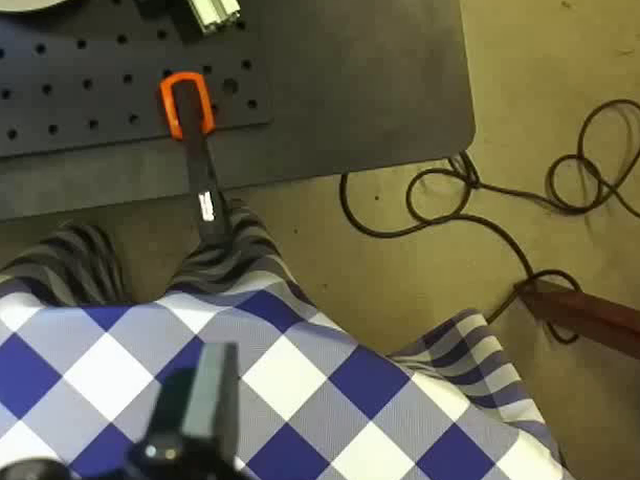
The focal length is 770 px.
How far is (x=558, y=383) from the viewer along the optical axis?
4.392ft

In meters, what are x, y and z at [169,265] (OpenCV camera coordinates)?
(-0.243, 0.042, 1.229)

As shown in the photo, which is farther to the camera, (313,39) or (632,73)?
(632,73)

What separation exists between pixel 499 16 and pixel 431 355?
71.6 cm

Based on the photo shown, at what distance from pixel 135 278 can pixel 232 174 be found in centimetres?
75.4

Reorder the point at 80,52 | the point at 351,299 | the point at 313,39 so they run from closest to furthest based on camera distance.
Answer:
the point at 80,52
the point at 313,39
the point at 351,299

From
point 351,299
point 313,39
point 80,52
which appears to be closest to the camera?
point 80,52

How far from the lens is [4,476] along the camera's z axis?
0.328 feet

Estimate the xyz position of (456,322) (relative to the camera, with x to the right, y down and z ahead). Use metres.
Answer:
(0.156, 0.095, 0.885)

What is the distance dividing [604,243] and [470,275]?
0.814 ft

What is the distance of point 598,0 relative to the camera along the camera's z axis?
4.463 feet

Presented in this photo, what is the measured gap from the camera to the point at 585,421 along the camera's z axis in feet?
4.414

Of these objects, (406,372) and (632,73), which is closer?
(406,372)

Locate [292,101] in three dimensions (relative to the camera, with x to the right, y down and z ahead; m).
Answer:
(-0.018, -0.092, 0.518)

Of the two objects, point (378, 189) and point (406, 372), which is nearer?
point (406, 372)

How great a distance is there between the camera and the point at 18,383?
497 millimetres

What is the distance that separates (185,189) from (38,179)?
0.095m

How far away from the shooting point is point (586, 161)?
1.353m

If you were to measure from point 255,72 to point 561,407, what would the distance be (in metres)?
1.038

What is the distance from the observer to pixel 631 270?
1.362 meters

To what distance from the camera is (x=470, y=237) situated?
4.315 ft

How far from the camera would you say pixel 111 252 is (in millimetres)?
1156

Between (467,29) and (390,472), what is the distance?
3.192ft
